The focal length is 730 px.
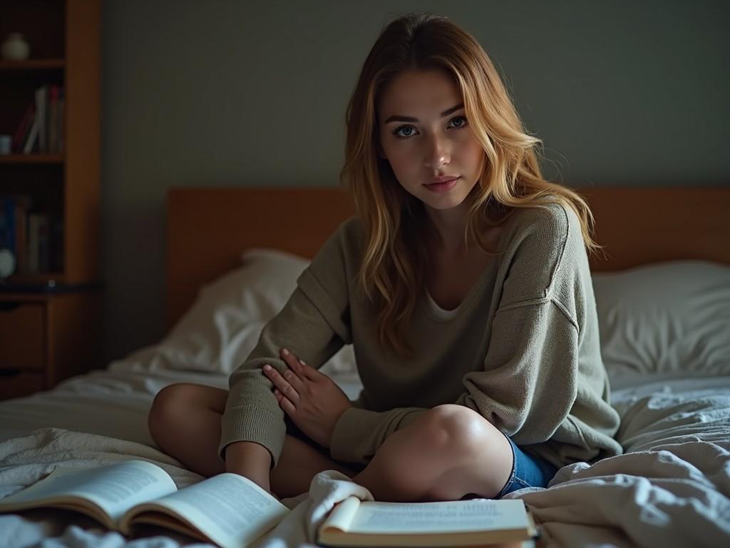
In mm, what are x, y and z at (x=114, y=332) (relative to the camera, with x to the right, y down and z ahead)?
(-981, 230, 2859)

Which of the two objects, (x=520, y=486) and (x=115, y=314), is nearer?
(x=520, y=486)

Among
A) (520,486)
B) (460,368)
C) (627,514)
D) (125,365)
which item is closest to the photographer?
(627,514)

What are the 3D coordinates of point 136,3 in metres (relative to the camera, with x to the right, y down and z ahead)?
(-0.87, -1.03, 2.78)

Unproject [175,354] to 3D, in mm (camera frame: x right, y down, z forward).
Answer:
(-532, 225, 2047)

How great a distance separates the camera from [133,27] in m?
2.79

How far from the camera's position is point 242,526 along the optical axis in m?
0.78

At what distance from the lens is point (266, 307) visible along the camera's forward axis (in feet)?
7.13

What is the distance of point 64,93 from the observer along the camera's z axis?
8.55ft

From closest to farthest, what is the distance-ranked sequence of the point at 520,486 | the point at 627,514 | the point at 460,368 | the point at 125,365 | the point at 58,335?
the point at 627,514, the point at 520,486, the point at 460,368, the point at 125,365, the point at 58,335

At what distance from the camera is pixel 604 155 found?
2.46 m

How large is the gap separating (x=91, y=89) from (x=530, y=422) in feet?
7.36

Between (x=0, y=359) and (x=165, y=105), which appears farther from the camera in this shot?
(x=165, y=105)

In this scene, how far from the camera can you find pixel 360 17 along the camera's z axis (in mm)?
2607

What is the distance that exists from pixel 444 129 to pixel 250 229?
1.49m

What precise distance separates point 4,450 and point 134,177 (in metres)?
1.86

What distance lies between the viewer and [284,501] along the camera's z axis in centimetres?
103

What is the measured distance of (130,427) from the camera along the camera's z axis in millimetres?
1403

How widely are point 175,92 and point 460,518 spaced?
2376mm

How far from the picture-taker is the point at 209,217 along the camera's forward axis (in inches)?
103

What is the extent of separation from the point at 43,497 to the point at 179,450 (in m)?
0.37

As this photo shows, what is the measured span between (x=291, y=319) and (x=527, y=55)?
5.25ft

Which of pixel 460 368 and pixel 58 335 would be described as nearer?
pixel 460 368
